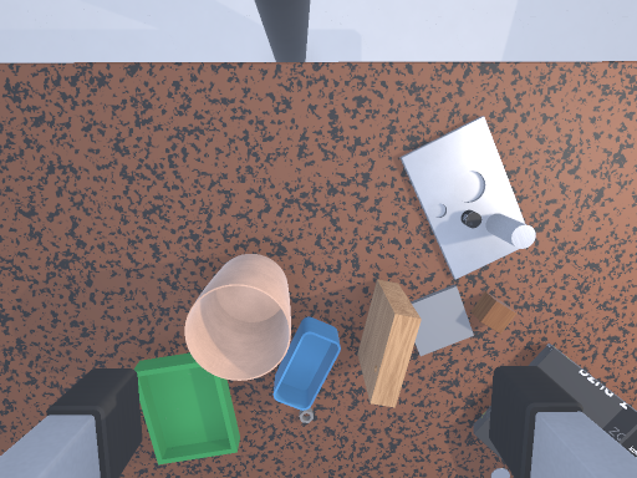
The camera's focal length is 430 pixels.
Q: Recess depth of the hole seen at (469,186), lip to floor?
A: 5 mm
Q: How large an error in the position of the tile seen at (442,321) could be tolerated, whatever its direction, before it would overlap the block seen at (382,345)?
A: 9 mm
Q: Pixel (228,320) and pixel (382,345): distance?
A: 176 mm
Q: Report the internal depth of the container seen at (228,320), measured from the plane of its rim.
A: 109 mm
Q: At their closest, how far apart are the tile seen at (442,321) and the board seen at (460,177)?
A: 9 mm
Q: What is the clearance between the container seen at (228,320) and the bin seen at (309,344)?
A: 27 mm
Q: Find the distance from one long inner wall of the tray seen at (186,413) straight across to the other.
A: 84 mm
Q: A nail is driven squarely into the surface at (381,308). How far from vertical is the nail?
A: 90°
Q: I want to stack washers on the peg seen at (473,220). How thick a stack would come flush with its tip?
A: 15 mm
